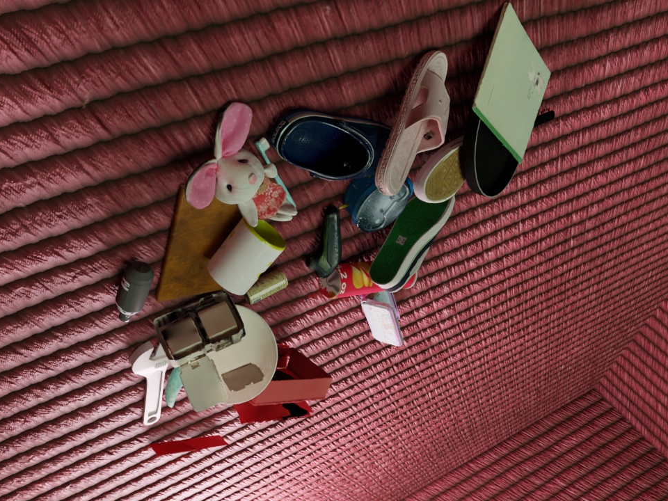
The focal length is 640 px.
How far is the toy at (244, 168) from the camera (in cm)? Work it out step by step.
Edge pixels: (249, 107), (249, 225)
Real size parallel to the image plane ≈ 16.9 cm
Apparent size = 225 - 107 = 118 px
Depth = focal length * real size / apparent size = 640 * 16.9 / 118 = 91.7 cm
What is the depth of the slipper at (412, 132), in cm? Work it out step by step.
Edge pixels: (444, 53), (389, 196)
Real size parallel to the image plane ≈ 23.8 cm
Apparent size = sqrt((444 - 389)^2 + (196 - 53)^2) = 153 px
Depth = focal length * real size / apparent size = 640 * 23.8 / 153 = 99.6 cm
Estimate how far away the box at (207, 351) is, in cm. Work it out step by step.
Edge pixels: (159, 344), (276, 344)
Real size parallel to the image plane ≈ 20.0 cm
Apparent size = 276 - 159 = 117 px
Depth = focal length * real size / apparent size = 640 * 20.0 / 117 = 109.4 cm
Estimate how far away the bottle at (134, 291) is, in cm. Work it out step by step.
Edge pixels: (142, 261), (125, 321)
Real size parallel to the image plane ≈ 9.8 cm
Apparent size = sqrt((142 - 125)^2 + (321 - 261)^2) = 62 px
Depth = focal length * real size / apparent size = 640 * 9.8 / 62 = 101.2 cm
